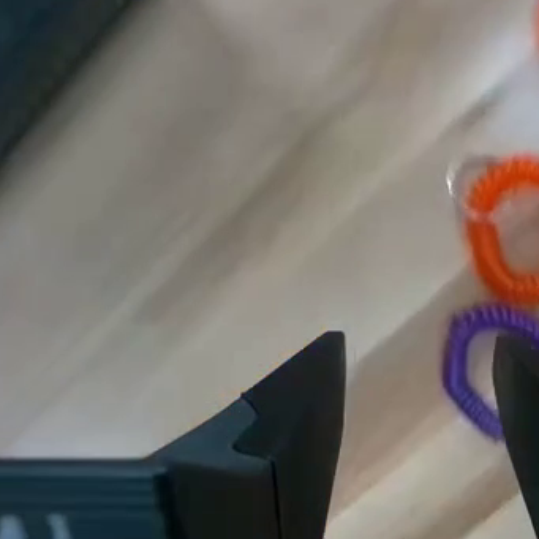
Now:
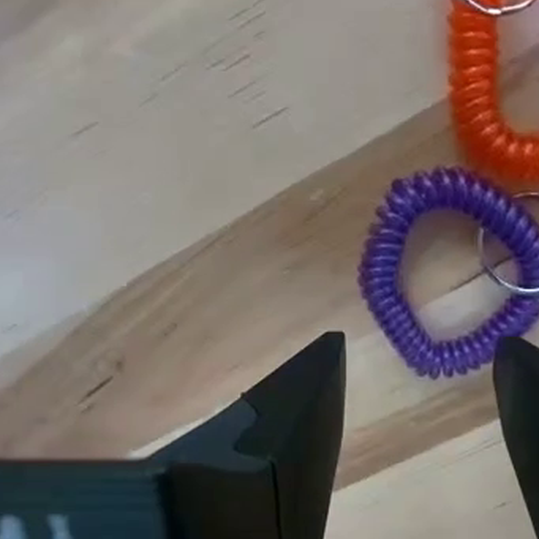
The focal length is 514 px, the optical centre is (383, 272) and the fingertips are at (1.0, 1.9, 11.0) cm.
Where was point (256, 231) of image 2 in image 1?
[374, 366]
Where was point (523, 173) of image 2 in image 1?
[530, 297]
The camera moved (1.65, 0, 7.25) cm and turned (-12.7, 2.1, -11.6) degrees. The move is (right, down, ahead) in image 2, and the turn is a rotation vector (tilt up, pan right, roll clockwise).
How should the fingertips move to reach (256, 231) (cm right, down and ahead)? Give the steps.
Match in image 1: (374, 366)
Lens distortion: small
Without the rotation = (374, 366) rotated by (12.7, -2.1, 11.6) degrees = (348, 246)
Shift in x = 348 - 256 = 92 px
Pixels from centre = 348 - 383 = -35 px
Depth = (focal length * move right - pixels from centre * move ahead) / shift = (514 * 1.65 - (-35) * 7.25) / 92 = (848.1 - (-253.75)) / 92 = 1101.85 / 92 = 12.0 cm
Right of the camera = (x - centre x) * depth / focal length = (256 - 383) * 12.0 / 514 = -3.0 cm
Down from the camera = (y - centre y) * depth / focal length = (231 - 272) * 12.0 / 514 = -1.0 cm
Offset = (right, down, depth) - fingertips = (-3.0, -1.0, 12.0) - (1.0, 1.9, 11.0) = (-4.0, -2.9, 1.0) cm
If I closed now, would that point be between the fingertips? no
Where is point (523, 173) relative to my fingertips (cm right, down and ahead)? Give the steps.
Match in image 1: (530, 297)
Lens distortion: small
Without the rotation = (530, 297) rotated by (12.7, -2.1, 11.6) degrees = (514, 211)
Shift in y = 211 - 173 = 38 px
Pixels from centre = 211 - 272 = -61 px
Depth = (focal length * move down - pixels from centre * move ahead) / shift = (514 * 0 - (-61) * 7.25) / 38 = (0 - (-442.25)) / 38 = 442.25 / 38 = 11.6 cm
Right of the camera = (x - centre x) * depth / focal length = (523 - 383) * 11.6 / 514 = 3.2 cm
Down from the camera = (y - centre y) * depth / focal length = (173 - 272) * 11.6 / 514 = -2.2 cm
Offset = (right, down, depth) - fingertips = (3.2, -2.2, 11.6) - (1.0, 1.9, 11.0) = (2.2, -4.1, 0.6) cm
If I closed now, would that point be between the fingertips? no
